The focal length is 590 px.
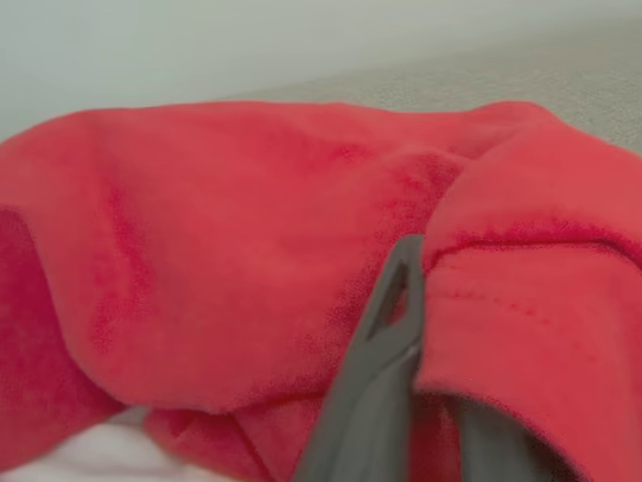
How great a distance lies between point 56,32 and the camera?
39.2 cm

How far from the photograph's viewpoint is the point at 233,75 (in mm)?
459

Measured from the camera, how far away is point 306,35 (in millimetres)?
463

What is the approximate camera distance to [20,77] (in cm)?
40.1

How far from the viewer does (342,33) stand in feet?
1.556

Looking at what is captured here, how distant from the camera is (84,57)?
40.9 centimetres
